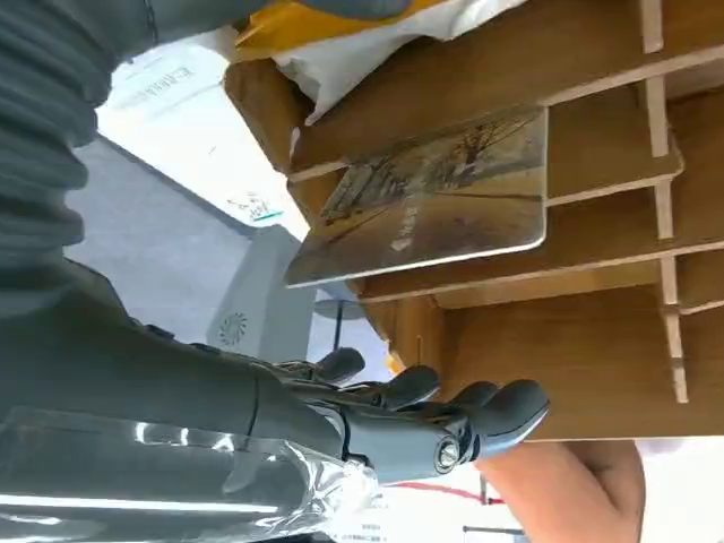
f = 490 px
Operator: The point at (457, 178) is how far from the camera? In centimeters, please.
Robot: 10.4cm.
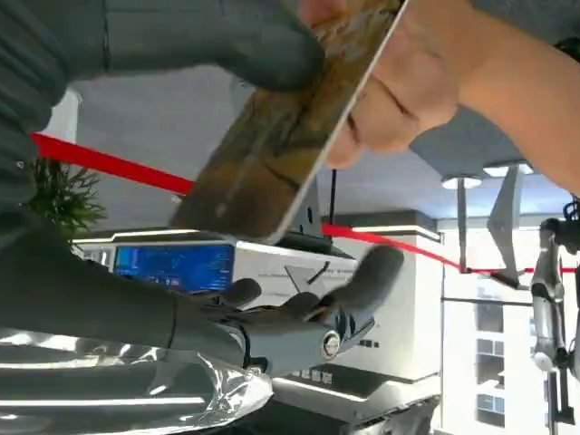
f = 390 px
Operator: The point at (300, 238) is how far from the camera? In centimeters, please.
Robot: 104.8cm.
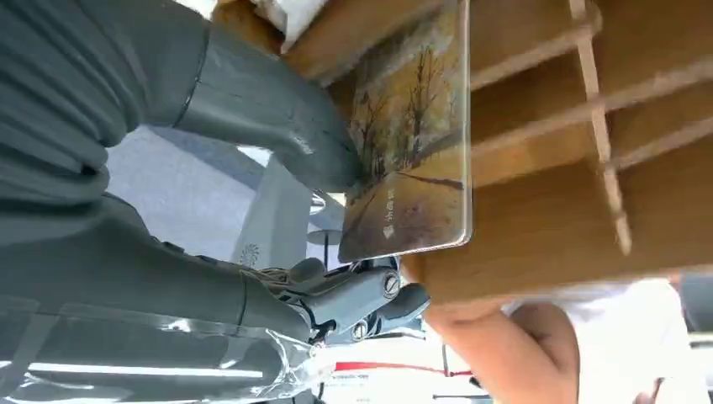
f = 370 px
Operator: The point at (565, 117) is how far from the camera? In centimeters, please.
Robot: 12.2cm.
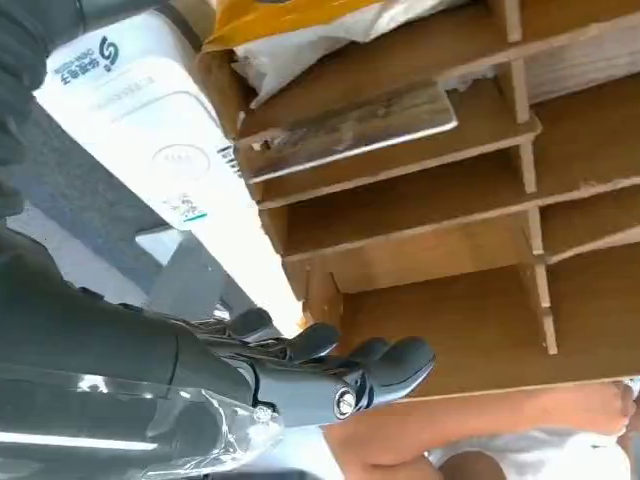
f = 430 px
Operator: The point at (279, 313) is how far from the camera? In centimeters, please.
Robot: 43.4cm.
